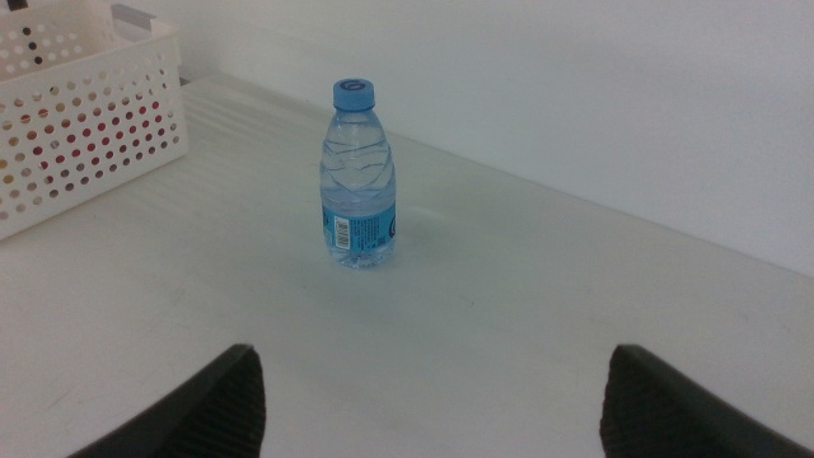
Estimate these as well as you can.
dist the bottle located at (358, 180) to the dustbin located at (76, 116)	11.3 in
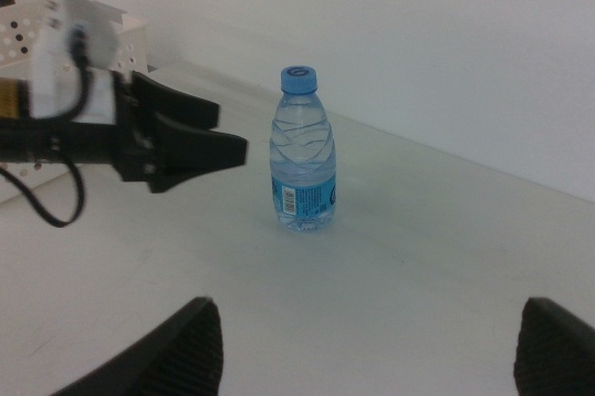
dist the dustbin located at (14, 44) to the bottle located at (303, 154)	17.8 in
